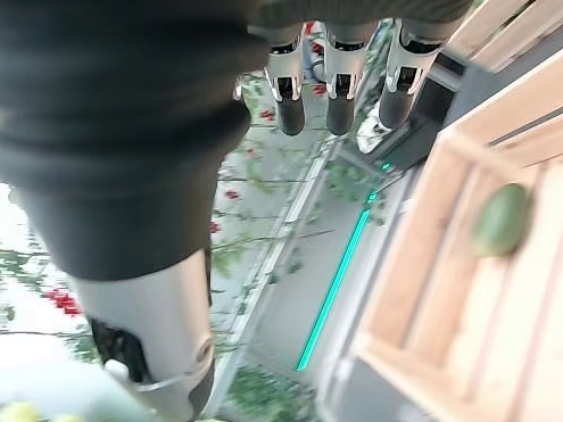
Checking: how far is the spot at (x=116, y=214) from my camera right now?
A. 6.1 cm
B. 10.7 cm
A
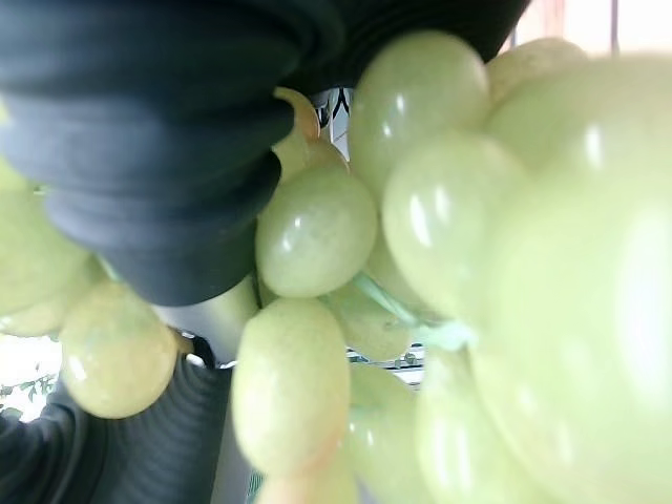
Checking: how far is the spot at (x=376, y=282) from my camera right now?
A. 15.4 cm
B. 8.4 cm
B
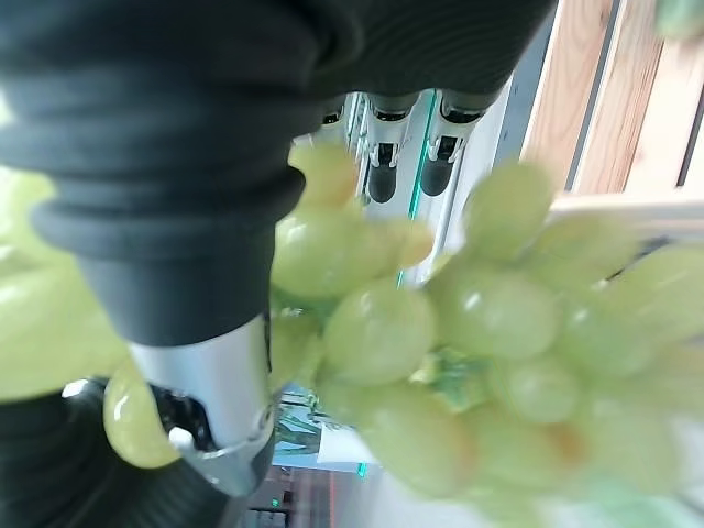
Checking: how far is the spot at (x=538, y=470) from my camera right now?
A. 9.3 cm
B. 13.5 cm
A
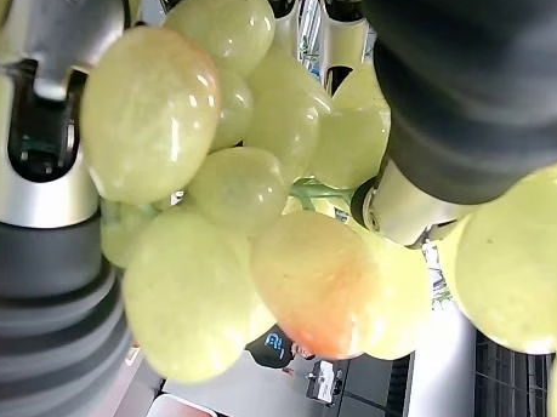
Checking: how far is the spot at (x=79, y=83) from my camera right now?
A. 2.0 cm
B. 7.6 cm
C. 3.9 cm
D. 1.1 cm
B
